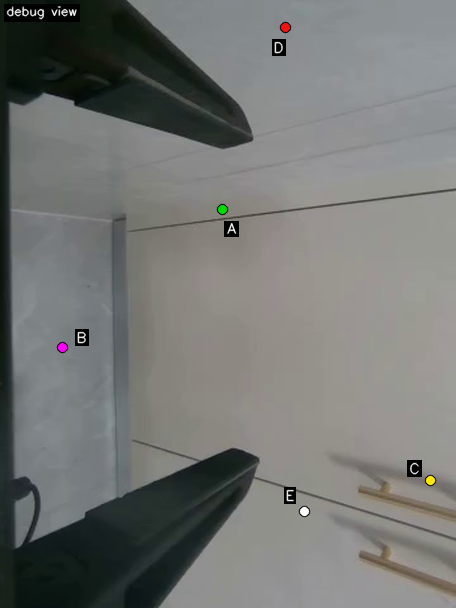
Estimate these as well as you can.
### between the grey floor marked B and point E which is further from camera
The grey floor marked B lies farther out.

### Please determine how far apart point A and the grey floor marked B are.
It's about 17.0 inches.

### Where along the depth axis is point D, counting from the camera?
I'd estimate 7.2 inches.

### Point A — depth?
Around 22.7 inches.

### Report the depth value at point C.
About 17.5 inches from the camera.

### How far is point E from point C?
Straight line: 6.8 inches.

